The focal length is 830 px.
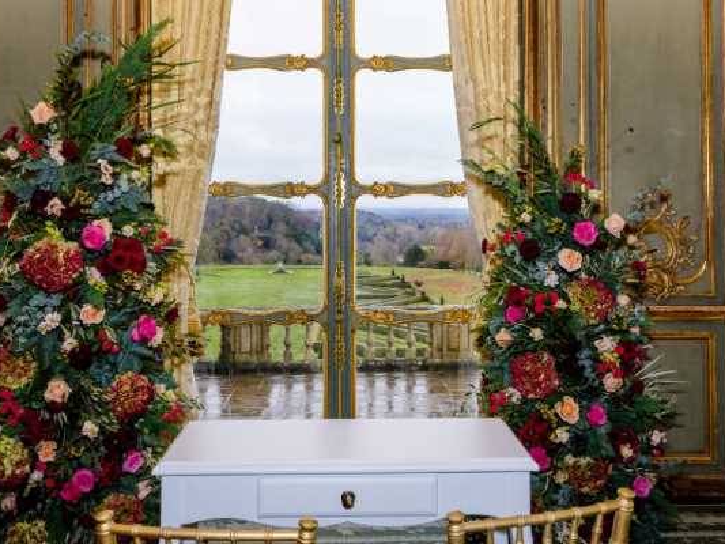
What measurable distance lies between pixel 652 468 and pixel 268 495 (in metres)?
2.04

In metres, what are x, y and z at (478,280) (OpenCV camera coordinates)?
(0.58, 0.04, 4.17)

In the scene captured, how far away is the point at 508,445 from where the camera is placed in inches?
76.6

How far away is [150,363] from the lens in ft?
9.36

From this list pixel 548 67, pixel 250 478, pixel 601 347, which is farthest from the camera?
pixel 548 67

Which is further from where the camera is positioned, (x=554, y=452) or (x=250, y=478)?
(x=554, y=452)

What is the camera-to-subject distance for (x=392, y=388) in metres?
4.18

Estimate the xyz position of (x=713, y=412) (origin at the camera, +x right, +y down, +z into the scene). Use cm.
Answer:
(171, 68, 406)

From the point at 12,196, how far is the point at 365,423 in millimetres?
1407

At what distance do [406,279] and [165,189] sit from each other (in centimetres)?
127

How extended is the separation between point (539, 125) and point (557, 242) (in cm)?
108

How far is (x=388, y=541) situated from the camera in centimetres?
324

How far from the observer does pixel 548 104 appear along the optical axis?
400 centimetres

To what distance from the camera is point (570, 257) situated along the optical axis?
3.02 m

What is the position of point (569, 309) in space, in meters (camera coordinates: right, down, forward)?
(0.76, 0.14, 3.06)

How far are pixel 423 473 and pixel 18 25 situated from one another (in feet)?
10.2

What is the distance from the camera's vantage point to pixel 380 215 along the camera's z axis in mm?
4175

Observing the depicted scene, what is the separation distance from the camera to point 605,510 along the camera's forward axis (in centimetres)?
127

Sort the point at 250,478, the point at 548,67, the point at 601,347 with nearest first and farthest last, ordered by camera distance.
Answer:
1. the point at 250,478
2. the point at 601,347
3. the point at 548,67

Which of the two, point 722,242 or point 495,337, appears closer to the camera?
point 495,337

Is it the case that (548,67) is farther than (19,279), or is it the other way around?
(548,67)

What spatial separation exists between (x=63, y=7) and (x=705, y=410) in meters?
3.63

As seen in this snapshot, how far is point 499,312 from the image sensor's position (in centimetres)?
324
